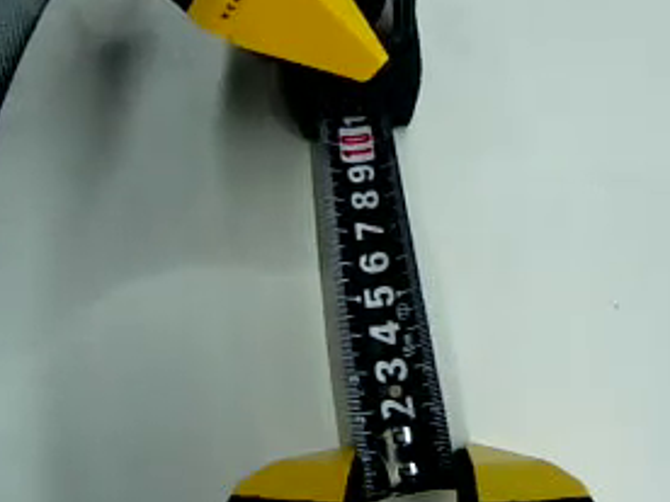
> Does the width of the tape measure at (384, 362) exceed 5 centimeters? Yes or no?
No.
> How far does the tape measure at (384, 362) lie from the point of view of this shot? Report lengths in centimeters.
Approx. 11.7 centimeters.
